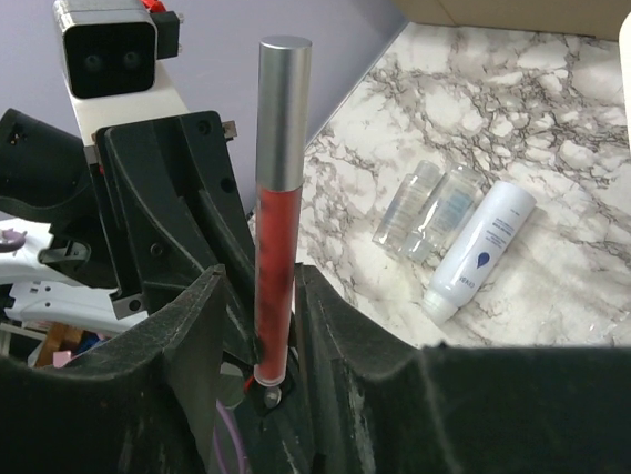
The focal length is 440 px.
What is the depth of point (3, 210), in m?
0.268
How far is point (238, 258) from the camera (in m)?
0.183
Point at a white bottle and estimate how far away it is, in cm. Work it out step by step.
Pixel: (506, 208)
Edges: (430, 318), (519, 188)
Size in pixels = √((519 − 430)² + (318 − 188)²) = 158 px
True size ≈ 15.5 cm
Distance = focal length × true size / size in pixels = 440 × 15.5 / 158 = 43.2 cm
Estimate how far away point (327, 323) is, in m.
0.092
